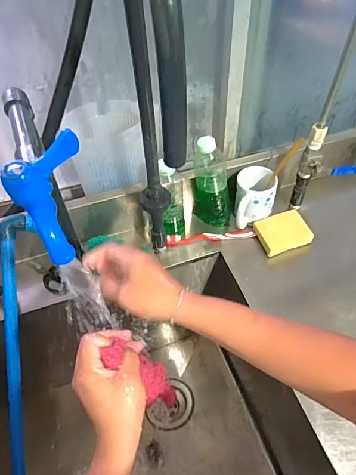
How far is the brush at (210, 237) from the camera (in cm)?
74.3
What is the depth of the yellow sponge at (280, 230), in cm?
73.8
